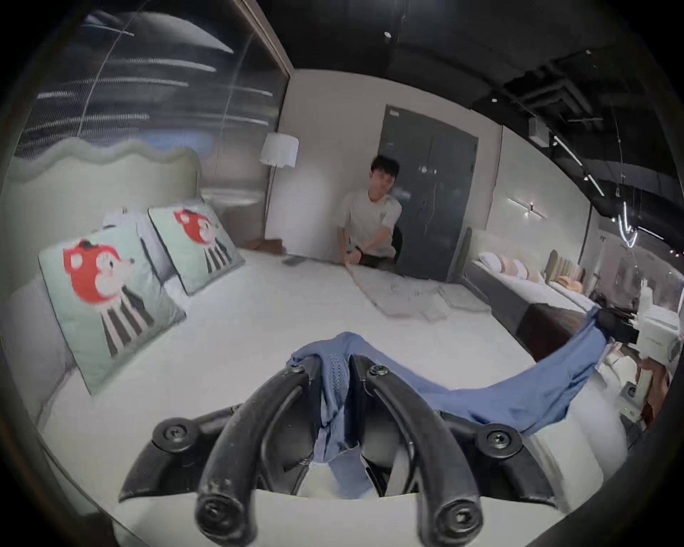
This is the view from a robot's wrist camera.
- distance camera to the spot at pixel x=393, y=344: 24.5 inches
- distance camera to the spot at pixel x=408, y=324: 29.4 inches
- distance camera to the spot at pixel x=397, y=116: 82.1 inches
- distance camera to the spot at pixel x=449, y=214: 100.5 inches
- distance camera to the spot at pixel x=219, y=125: 44.3 inches
